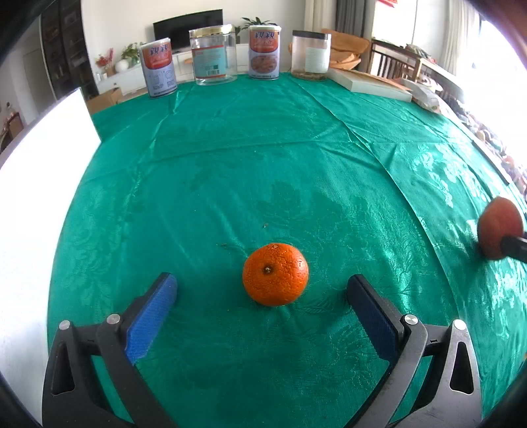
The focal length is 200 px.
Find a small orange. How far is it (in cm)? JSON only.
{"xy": [275, 275], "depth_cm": 9.2}
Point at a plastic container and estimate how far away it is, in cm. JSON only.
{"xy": [206, 57], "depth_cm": 28.3}
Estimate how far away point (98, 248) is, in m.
0.123
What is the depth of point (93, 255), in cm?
11.9
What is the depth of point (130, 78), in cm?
171.3
